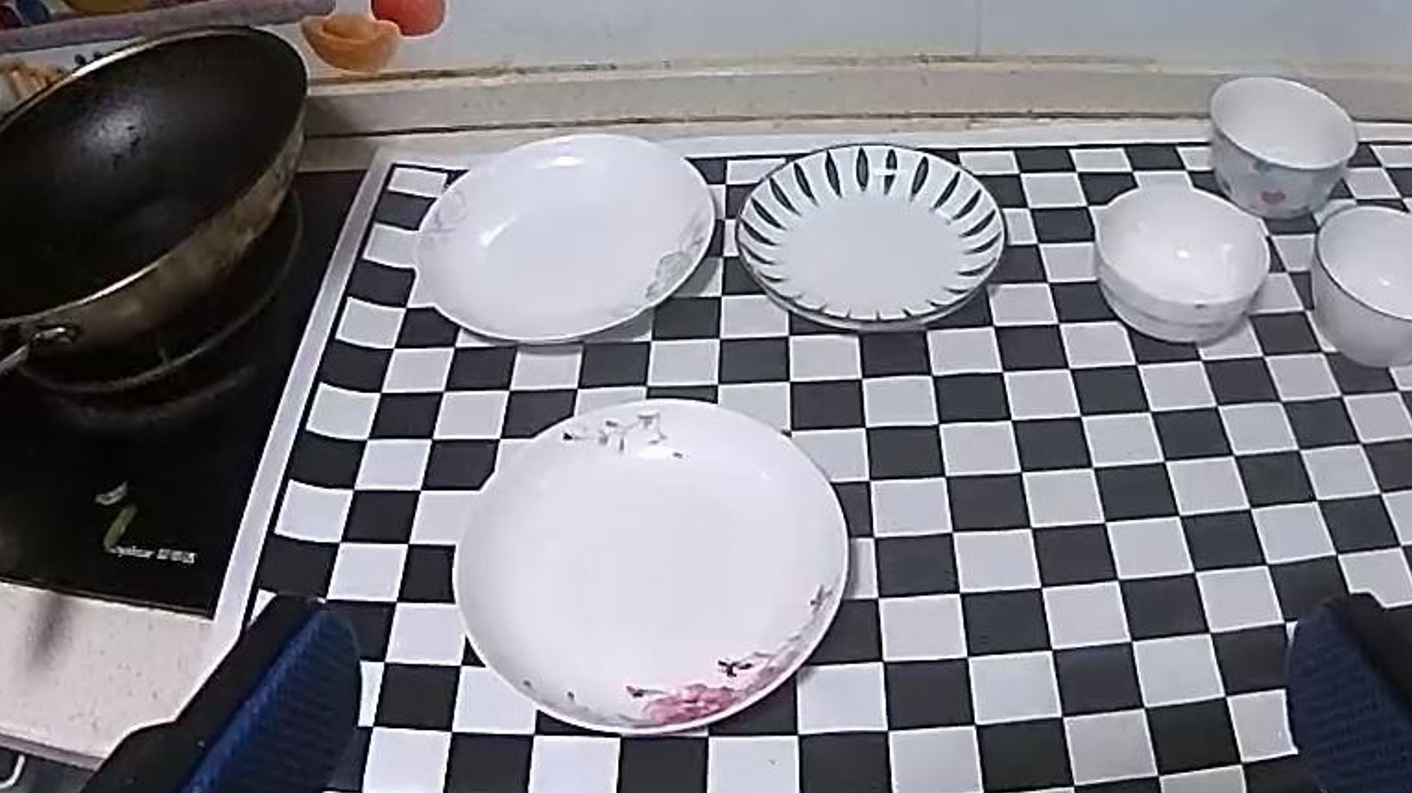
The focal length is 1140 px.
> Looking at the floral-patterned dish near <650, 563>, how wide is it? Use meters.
0.208 meters
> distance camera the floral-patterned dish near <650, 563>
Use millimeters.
596 millimeters
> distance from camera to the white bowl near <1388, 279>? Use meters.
0.683 meters
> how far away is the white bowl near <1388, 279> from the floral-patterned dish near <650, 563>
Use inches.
19.6 inches
